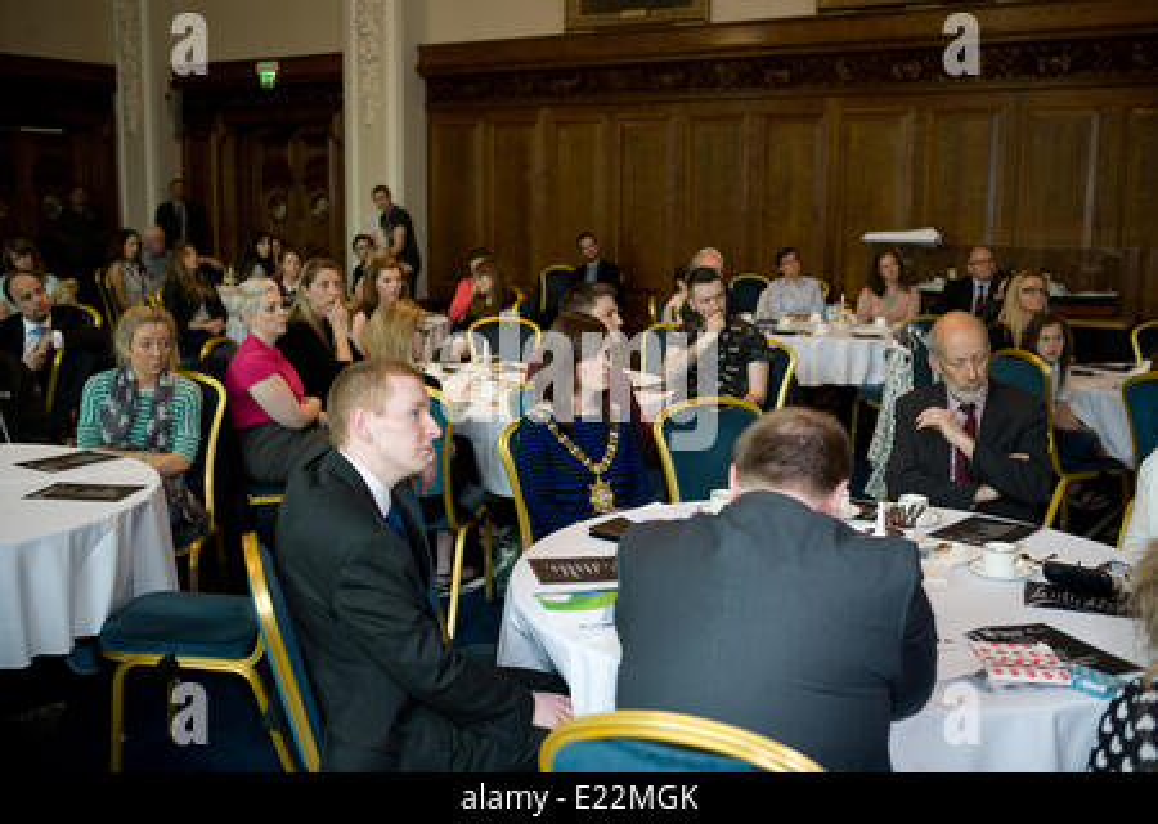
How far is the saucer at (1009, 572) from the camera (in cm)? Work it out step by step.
Edge pixels: (968, 570), (1034, 571)
Physical span ~ 16.2 cm
Apparent span = sqrt((1034 - 968)**2 + (571 - 570)**2) = 66 px
Focal length ~ 1120 px
Distance = focal length * physical span / apparent span = 1120 * 16.2 / 66 = 274.9 cm
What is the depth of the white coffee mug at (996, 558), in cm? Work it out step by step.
Edge pixels: (980, 558), (1017, 558)
Physical span ~ 9.1 cm
Apparent span = 1017 - 980 = 37 px
Distance = focal length * physical span / apparent span = 1120 * 9.1 / 37 = 275.5 cm
